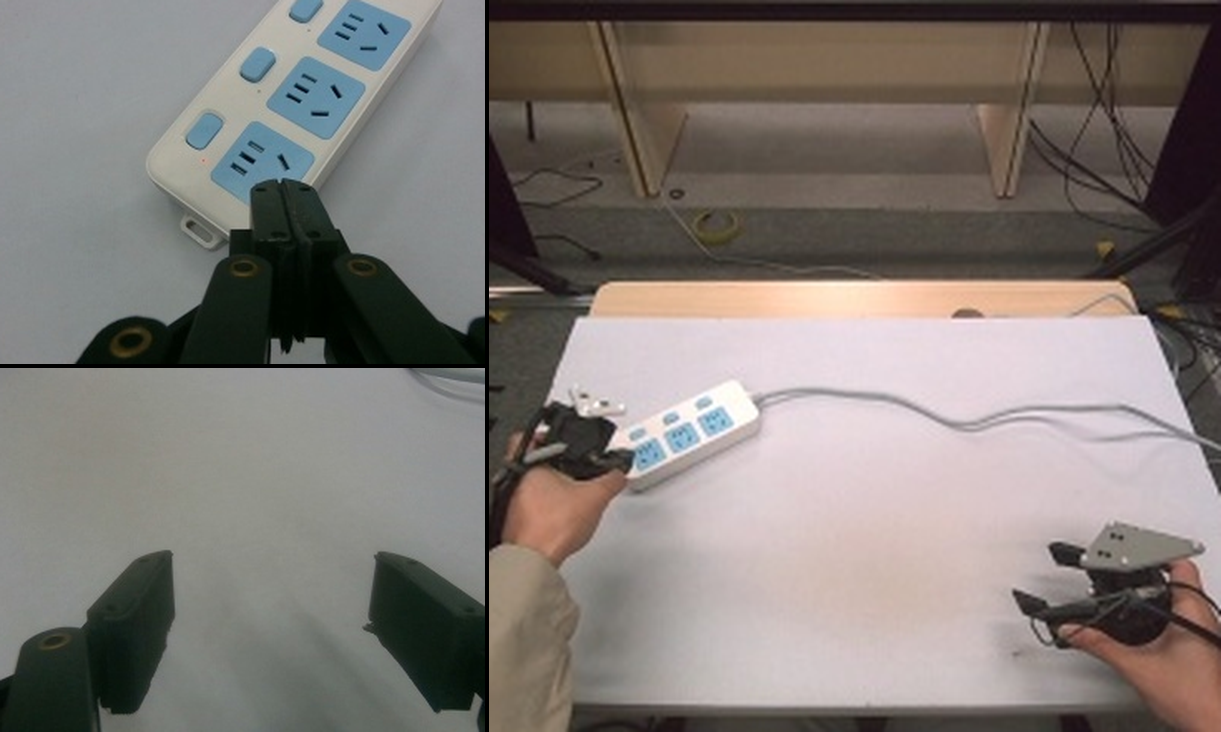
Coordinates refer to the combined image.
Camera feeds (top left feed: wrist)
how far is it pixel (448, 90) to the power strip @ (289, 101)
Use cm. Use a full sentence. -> The 3D distance between pixel (448, 90) and the power strip @ (289, 101) comes to 9.1 cm.
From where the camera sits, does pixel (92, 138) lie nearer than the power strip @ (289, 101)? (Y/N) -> N.
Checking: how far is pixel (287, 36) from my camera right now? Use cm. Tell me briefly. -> Pixel (287, 36) is at a depth of 17.8 cm.
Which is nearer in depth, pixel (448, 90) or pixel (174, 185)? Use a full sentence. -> Of pixel (448, 90) and pixel (174, 185), nearest the camera position is pixel (174, 185).
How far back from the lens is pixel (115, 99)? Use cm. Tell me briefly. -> The camera is separated from pixel (115, 99) by 21.8 cm.
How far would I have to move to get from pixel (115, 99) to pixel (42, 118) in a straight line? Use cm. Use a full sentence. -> In the real scene, pixel (115, 99) and pixel (42, 118) are separated by 4.7 cm, point to point.
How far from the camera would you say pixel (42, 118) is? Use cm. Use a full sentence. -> As far as I can tell, pixel (42, 118) is 22.0 cm from the camera.
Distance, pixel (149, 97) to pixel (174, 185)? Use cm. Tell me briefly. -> The distance separating pixel (149, 97) and pixel (174, 185) is roughly 8.0 cm.
